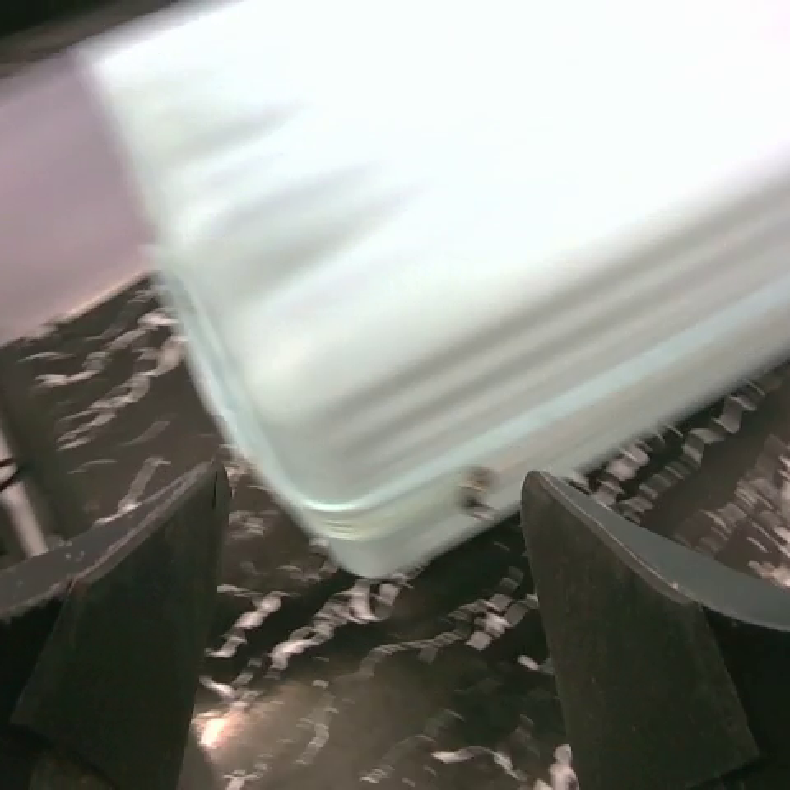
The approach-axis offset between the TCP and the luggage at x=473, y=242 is 12.9 centimetres.
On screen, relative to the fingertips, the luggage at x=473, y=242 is higher.
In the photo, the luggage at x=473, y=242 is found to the right of the gripper.
